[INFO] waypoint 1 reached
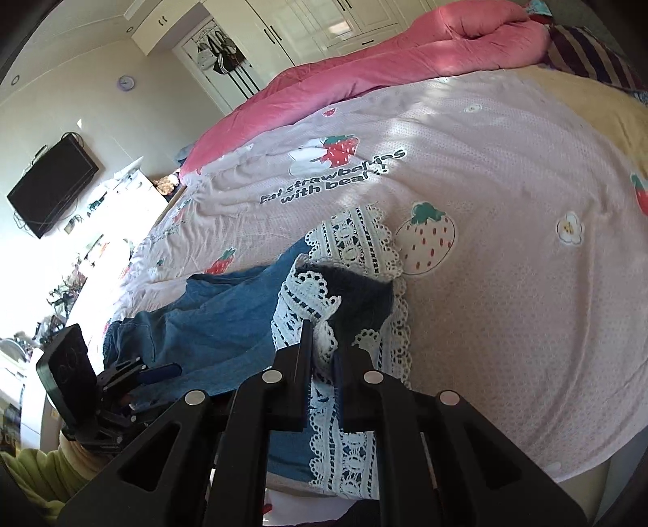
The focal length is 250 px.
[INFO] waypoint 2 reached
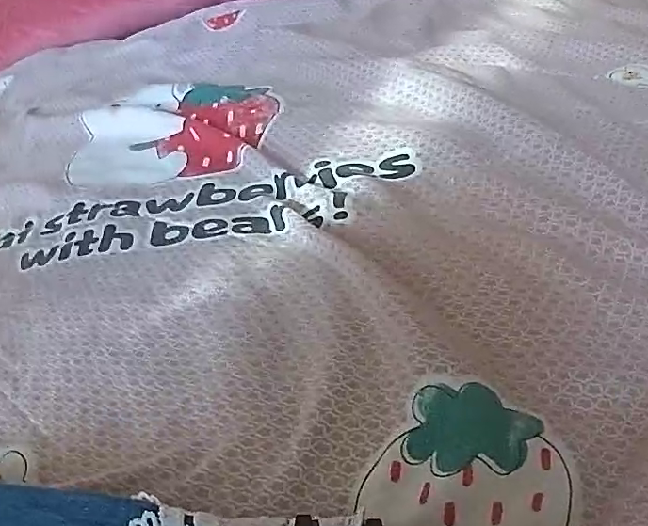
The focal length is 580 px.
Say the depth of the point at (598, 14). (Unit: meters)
0.394

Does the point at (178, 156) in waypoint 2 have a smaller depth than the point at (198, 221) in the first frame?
Yes

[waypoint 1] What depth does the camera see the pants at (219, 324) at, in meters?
0.256

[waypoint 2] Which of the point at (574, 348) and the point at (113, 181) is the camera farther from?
point at (113, 181)

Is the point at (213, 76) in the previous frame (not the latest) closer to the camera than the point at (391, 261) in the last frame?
No

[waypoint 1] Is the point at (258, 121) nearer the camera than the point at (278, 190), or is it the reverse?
point at (278, 190)

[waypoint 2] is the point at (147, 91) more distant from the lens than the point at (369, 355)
Yes

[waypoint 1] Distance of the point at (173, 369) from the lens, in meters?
0.218

